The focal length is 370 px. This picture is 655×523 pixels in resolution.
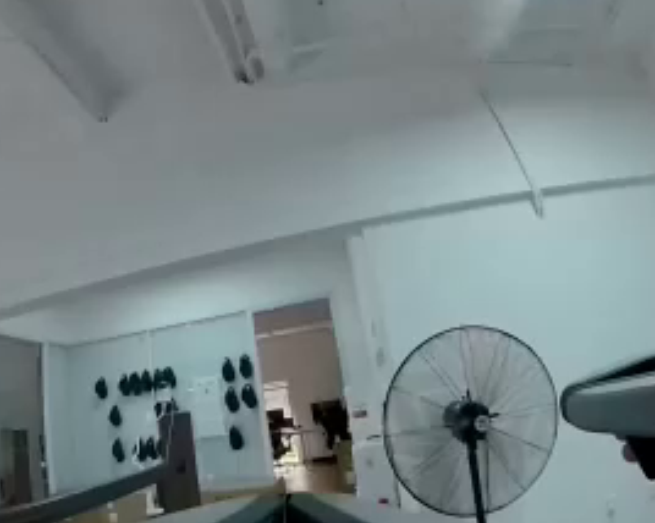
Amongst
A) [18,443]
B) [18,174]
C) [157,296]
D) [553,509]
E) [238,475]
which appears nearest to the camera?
[553,509]

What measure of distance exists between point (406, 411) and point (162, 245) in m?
1.64

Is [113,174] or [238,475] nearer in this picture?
[113,174]

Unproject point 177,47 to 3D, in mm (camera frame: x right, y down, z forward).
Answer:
(-1003, -1535, 2322)

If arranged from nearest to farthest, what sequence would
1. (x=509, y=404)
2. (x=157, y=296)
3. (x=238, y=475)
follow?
(x=509, y=404) → (x=238, y=475) → (x=157, y=296)

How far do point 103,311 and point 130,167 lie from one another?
8.309ft

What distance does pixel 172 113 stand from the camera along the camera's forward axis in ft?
8.06

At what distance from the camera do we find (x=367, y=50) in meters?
2.40

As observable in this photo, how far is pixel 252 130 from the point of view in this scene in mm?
2325

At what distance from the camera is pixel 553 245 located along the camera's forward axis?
197.0cm

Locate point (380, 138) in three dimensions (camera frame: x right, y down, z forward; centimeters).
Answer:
(32.3, -74.9, 223.1)

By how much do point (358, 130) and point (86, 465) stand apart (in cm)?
447.2

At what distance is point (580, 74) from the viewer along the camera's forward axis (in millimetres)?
2352

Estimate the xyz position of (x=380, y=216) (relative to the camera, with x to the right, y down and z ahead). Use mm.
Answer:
(288, -250, 2043)

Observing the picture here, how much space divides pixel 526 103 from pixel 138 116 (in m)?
2.69

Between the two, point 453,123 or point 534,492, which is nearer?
point 534,492

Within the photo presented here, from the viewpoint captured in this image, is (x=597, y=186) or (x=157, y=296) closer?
(x=597, y=186)

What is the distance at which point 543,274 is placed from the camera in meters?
1.92

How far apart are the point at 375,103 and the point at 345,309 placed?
2.17 metres

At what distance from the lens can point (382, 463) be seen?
253.7 centimetres

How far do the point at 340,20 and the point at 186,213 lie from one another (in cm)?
160.3

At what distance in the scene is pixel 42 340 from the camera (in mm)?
3539

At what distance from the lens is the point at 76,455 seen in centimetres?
336.9
